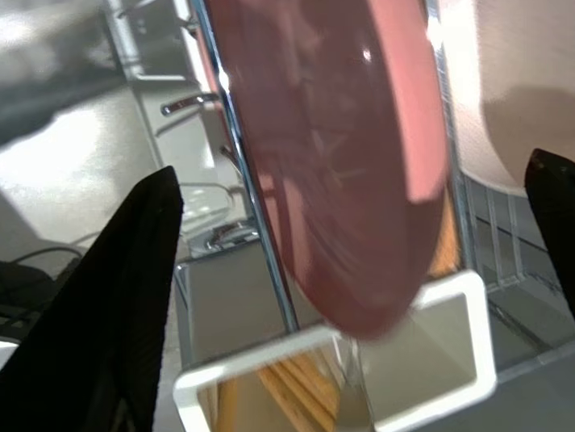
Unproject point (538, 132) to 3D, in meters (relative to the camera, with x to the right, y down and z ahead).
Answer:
(0.132, -0.044, 0.269)

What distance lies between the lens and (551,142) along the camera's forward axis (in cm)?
26.1

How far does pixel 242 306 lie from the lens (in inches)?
11.86

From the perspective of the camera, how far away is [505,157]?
279mm

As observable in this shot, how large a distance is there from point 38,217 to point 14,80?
0.186 meters

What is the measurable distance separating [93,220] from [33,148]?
121mm

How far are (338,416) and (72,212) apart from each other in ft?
1.889

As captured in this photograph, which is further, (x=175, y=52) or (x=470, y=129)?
(x=175, y=52)

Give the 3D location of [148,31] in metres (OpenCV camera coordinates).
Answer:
(-0.133, -0.177, 0.507)

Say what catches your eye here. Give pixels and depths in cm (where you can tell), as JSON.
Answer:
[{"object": "spoon", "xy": [356, 401], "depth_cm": 28.0}, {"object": "pink plate", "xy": [331, 111]}]

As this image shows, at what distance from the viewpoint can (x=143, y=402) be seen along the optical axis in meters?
0.089

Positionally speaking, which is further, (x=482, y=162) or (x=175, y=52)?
(x=175, y=52)

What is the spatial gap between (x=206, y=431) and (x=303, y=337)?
6.5 centimetres

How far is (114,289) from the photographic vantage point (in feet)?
0.280

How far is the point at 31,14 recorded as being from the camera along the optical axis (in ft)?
2.122

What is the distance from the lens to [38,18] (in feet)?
2.126

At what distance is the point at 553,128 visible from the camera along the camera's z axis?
26.1 cm

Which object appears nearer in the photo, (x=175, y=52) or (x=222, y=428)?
(x=222, y=428)
